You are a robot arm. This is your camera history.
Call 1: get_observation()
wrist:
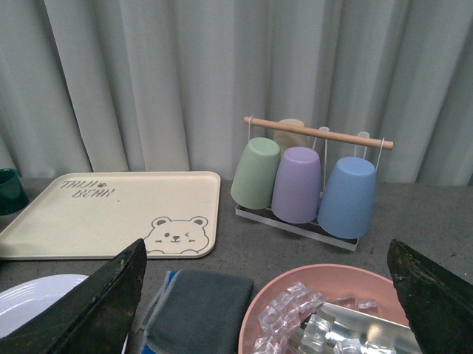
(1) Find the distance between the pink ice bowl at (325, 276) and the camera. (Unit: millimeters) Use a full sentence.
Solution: Relative to the camera, the pink ice bowl at (325, 276) sits at a depth of 334 mm.
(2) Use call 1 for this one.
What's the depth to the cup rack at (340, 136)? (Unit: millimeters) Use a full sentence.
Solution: By my estimate, the cup rack at (340, 136) is 474 mm from the camera.
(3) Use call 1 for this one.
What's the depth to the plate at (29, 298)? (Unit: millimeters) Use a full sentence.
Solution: Along the camera's viewing axis, the plate at (29, 298) is 401 mm out.
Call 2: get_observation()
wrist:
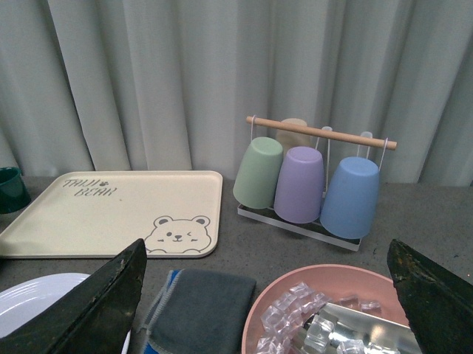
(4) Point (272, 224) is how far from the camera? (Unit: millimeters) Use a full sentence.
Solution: Point (272, 224) lies at roughly 548 mm from the camera.
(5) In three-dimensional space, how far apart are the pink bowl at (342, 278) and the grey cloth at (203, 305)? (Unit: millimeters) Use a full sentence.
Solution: Measured point to point, the pink bowl at (342, 278) and the grey cloth at (203, 305) are 177 mm apart.
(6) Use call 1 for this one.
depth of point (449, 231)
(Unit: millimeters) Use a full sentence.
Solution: Relative to the camera, point (449, 231) sits at a depth of 534 mm.
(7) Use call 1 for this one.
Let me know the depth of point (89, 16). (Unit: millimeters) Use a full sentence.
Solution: Point (89, 16) sits 519 mm from the camera.
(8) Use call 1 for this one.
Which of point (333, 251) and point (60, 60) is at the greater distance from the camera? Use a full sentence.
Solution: Checking point (333, 251) against point (60, 60), the farther from the camera turns out to be point (60, 60).
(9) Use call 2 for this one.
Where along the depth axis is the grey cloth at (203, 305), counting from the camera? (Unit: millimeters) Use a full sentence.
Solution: The grey cloth at (203, 305) has a depth from the camera of 382 mm.
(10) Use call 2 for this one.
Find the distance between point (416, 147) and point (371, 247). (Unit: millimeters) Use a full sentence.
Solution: Point (371, 247) lies at a distance from point (416, 147) of about 285 mm.
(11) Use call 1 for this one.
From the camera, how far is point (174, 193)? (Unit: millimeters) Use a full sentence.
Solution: Point (174, 193) is at a depth of 644 mm.
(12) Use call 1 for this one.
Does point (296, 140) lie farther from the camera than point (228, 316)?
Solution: yes
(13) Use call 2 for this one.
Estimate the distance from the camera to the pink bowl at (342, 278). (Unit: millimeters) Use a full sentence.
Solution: The camera is separated from the pink bowl at (342, 278) by 334 mm.
